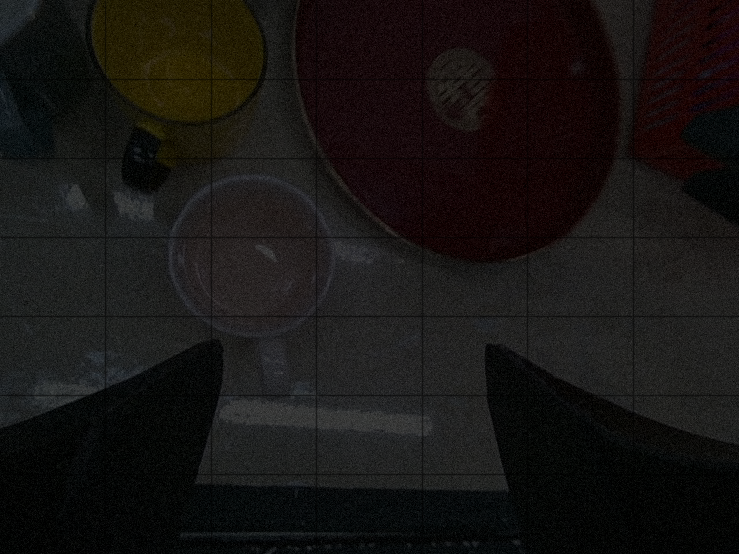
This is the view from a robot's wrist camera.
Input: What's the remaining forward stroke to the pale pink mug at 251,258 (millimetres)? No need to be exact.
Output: About 147 mm.
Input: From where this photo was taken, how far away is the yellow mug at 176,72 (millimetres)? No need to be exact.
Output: About 284 mm.
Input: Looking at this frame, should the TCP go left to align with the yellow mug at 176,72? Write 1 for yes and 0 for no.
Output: 1
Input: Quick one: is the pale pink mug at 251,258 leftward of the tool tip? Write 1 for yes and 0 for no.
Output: 1
